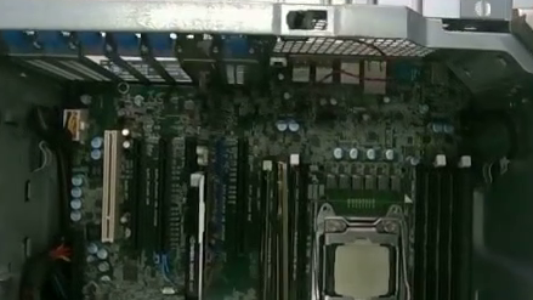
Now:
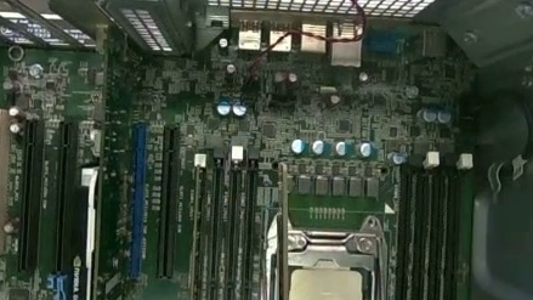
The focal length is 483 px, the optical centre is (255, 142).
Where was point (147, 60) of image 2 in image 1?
[223, 90]
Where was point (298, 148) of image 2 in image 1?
[338, 154]
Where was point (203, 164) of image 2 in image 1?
[270, 168]
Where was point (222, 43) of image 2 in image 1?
[280, 76]
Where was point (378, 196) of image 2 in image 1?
[399, 189]
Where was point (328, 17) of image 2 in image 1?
[361, 58]
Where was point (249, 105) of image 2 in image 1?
[300, 122]
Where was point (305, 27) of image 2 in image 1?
[343, 65]
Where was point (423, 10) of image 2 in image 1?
[431, 52]
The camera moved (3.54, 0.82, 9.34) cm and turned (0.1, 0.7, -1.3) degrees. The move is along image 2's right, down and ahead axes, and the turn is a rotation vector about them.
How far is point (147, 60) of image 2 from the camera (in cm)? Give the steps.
Same point in image 1: (223, 90)
Lens distortion: small
With the camera's turn undone = (223, 90) rotated by (-0.1, -0.7, 1.3) degrees = (218, 90)
Parallax in x = 218 - 147 = 71 px
Pixels from centre = 218 - 255 = -37 px
Depth = (focal length × move right - pixels from centre × move ahead) / parallax = (483 × 3.54 - (-37) × 9.34) / 71 = (1709.82 - (-345.58)) / 71 = 2055.4 / 71 = 28.9 cm
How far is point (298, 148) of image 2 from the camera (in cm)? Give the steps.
Same point in image 1: (338, 154)
Lens distortion: small
With the camera's turn undone = (338, 154) rotated by (-0.1, -0.7, 1.3) degrees = (332, 157)
Parallax in x = 332 - 298 = 34 px
Pixels from centre = 332 - 255 = 77 px
Depth = (focal length × move right - pixels from centre × move ahead) / parallax = (483 × 3.54 - 77 × 9.34) / 34 = (1709.82 - 719.18) / 34 = 990.64 / 34 = 29.1 cm
